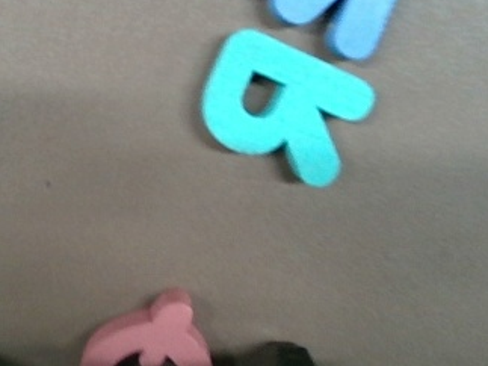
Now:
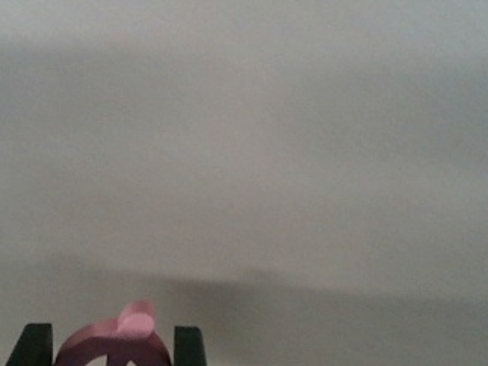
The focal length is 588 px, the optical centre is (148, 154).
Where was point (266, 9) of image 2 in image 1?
out of view
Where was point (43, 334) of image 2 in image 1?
on the gripper
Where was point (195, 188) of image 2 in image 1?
out of view
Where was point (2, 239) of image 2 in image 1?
out of view
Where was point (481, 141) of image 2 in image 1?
out of view
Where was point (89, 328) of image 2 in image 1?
moved
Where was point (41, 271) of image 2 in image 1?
out of view
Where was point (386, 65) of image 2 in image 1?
out of view
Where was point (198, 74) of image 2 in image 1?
out of view
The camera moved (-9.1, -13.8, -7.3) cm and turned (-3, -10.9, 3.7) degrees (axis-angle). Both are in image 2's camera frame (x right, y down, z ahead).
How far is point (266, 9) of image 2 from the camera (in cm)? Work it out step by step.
Same point in image 1: out of view, so can't triangulate
Estimated depth ≈ 17.6 cm
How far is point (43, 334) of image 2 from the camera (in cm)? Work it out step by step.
Same point in image 1: it moves with the camera, so can't triangulate
Estimated depth ≈ 15.3 cm
